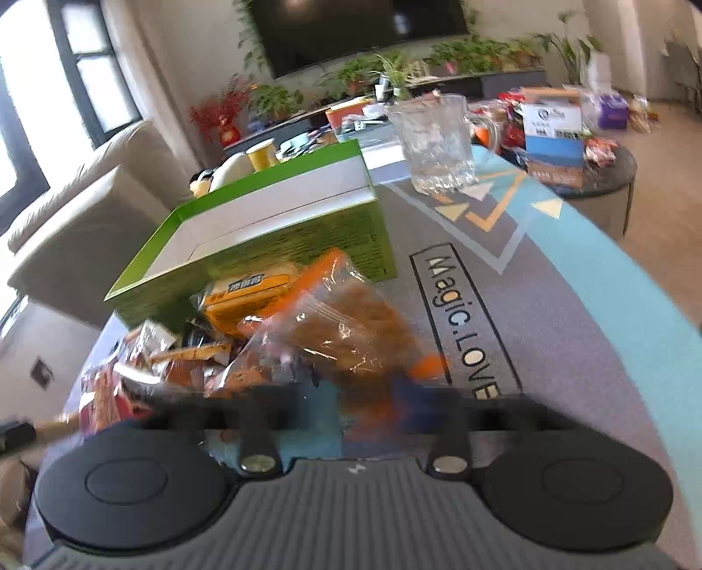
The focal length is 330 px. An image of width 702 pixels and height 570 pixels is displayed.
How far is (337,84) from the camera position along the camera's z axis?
6.915 ft

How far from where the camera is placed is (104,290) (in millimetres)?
671

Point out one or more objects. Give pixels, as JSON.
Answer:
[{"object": "orange bag", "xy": [351, 325]}]

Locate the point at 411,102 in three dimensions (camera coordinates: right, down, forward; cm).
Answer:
(6.5, -21.5, 32.4)

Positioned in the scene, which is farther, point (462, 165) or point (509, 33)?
point (509, 33)

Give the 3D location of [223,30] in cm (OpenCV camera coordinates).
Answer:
(-99.1, -197.8, 172.1)

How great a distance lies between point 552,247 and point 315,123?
230.2 centimetres

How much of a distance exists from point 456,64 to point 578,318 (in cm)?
260.0

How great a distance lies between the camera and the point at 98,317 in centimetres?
77.2

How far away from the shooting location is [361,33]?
187.0 centimetres

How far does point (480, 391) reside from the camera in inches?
6.31

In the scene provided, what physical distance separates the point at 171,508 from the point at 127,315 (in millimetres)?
297

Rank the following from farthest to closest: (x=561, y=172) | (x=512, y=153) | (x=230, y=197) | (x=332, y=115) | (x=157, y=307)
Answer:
(x=332, y=115), (x=512, y=153), (x=561, y=172), (x=230, y=197), (x=157, y=307)

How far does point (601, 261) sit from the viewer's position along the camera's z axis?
0.196 m

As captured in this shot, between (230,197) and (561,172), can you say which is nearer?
(230,197)

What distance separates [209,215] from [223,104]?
222.8 cm

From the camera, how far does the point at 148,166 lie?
0.548 metres

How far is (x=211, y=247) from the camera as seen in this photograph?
0.418 meters
